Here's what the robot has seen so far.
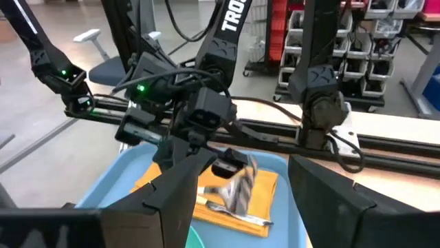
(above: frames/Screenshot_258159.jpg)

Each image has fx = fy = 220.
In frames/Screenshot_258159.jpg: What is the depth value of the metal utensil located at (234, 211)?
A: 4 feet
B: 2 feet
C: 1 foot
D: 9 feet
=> C
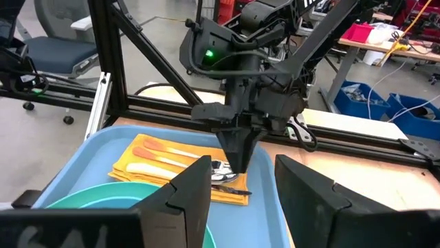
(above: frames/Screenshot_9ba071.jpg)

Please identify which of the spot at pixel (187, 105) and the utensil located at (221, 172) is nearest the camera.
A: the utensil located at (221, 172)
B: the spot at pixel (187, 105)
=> A
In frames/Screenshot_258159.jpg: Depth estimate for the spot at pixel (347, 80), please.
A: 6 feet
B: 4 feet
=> A
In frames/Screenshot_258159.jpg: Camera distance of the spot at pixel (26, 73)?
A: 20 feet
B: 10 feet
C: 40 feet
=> B
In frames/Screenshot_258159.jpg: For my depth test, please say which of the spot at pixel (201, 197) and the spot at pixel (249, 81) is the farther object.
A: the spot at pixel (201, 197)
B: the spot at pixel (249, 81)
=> B
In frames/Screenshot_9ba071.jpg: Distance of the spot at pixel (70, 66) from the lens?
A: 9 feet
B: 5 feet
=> B
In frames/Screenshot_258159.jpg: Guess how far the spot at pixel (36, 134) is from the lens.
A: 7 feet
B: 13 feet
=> A
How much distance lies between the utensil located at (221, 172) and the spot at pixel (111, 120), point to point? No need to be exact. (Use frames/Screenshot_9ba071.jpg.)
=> 1 foot
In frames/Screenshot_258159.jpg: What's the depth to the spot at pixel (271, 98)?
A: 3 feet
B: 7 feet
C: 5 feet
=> B
